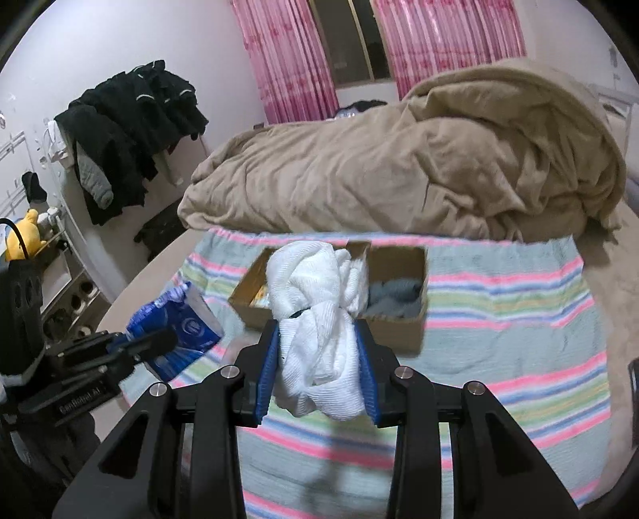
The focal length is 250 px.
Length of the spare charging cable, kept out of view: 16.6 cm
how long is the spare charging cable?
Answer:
16.6 cm
I want the one farther from the camera, the spot at pixel (334, 149) or the spot at pixel (397, 220).
Answer:
spot at pixel (334, 149)
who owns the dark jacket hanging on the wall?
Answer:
Can't tell who owns it from the photo.
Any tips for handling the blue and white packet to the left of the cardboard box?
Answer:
Grip it gently, since the packaging looks soft and could crumple or tear.
Which of the two, the spot at pixel (286, 57) or the spot at pixel (219, 154), is further from the camera?
Answer:
spot at pixel (286, 57)
quick q: the spot at pixel (312, 386) farther from cam than the spot at pixel (451, 210)? (Y/N)
Answer:
N.
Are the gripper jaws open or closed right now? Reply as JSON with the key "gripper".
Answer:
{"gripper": "open"}
Check: the box near (394, 328) nearer than 50 centimetres to camera? (Y/N)
Answer:
Y.
